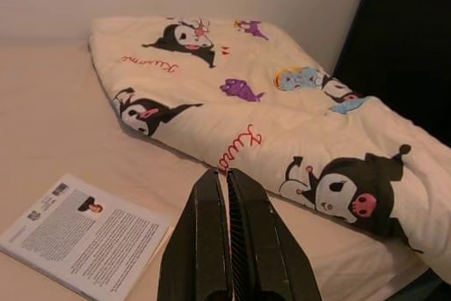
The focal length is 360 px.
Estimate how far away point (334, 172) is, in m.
0.605
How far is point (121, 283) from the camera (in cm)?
45.4
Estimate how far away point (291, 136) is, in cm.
66.3
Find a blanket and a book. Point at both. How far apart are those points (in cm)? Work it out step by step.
Blanket: at (228, 91), depth ≈ 86.5 cm
Book: at (93, 241), depth ≈ 49.7 cm
Gap in the image plane ≈ 33.9 cm
Depth gap = 86.5 − 49.7 = 36.8 cm
Distance = √(gap in the image plane² + depth gap²) = √(33.9² + 36.8²) = 50.0 cm
